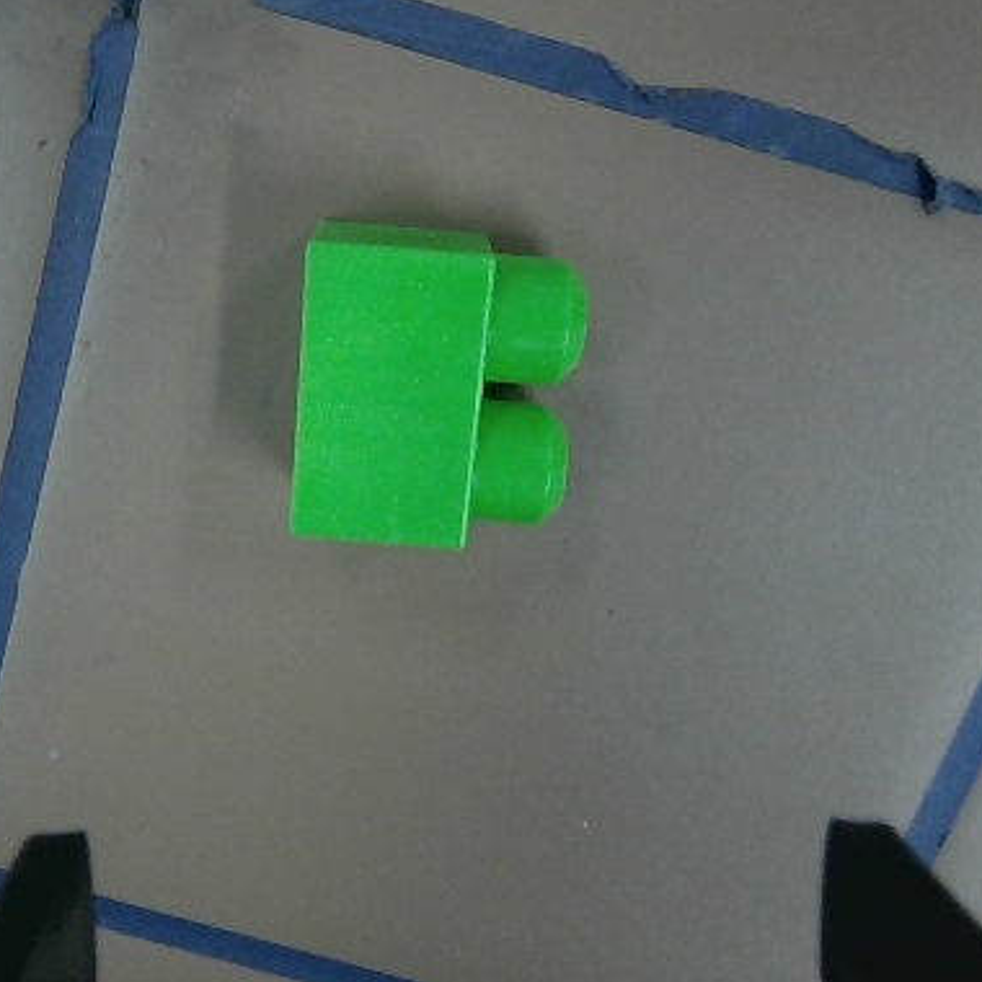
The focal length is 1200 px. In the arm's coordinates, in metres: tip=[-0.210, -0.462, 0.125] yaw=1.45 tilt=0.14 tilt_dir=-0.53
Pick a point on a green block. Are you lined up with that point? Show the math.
Green block: pixel (422, 319)
Spot straight below the gripper: (442, 538)
Gap right in the image ~ -0.004 m
Gap up in the image ~ 0.058 m
Image right, in the arm's axes = (cos(yaw), sin(yaw)) = (cos(1.45), sin(1.45)) = (0.121, 0.993)
Image up, in the arm's axes = (-sin(yaw), cos(yaw)) = (-0.993, 0.121)
Move = gap right * image right + gap up * image up = -0.004 * (0.121, 0.993) + 0.058 * (-0.993, 0.121) = (-0.058, 0.003) m
Target = tip + move = (-0.210, -0.462) + (-0.058, 0.003) = (-0.268, -0.459) m
Length of the move = sqrt((-0.058)**2 + 0.003**2) = 0.058 m
Lined up (within 0.02 m)? 0.058 >= 0.02, so no
